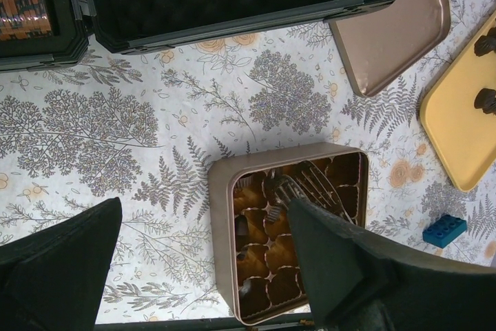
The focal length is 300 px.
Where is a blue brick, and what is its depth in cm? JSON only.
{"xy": [443, 229], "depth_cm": 49.9}
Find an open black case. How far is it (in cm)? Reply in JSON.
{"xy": [227, 17], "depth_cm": 20.4}
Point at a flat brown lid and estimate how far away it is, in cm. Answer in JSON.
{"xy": [392, 41], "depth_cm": 39.5}
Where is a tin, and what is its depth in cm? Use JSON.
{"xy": [220, 227], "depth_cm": 33.0}
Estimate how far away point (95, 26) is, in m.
0.22
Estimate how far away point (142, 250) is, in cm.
32.9
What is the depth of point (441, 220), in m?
0.52
